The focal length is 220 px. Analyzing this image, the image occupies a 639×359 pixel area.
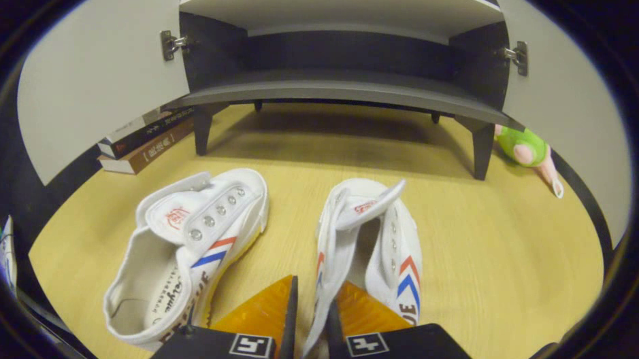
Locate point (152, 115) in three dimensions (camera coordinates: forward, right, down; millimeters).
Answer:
(313, -317, -150)

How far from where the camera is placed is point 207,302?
0.11 metres

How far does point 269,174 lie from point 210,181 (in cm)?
10.8

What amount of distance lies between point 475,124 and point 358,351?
311 millimetres

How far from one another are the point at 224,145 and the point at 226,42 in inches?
10.25

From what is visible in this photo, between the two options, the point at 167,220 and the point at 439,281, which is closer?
the point at 167,220

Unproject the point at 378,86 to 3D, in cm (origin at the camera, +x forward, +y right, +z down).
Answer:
(24.2, 7.4, -13.2)

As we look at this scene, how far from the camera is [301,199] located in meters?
0.24

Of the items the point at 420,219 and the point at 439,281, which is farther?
the point at 420,219

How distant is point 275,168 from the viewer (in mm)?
293

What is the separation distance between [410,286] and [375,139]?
0.30 meters

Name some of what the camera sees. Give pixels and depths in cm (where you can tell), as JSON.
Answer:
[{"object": "tabletop", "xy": [514, 262]}, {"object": "shoe cabinet", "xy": [343, 89], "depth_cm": 21.6}]

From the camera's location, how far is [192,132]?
418 mm

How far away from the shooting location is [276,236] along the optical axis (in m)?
0.20

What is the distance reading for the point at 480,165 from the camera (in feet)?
0.89

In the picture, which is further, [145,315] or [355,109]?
[355,109]

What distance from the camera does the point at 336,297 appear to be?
0.11 m

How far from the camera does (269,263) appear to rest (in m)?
0.17
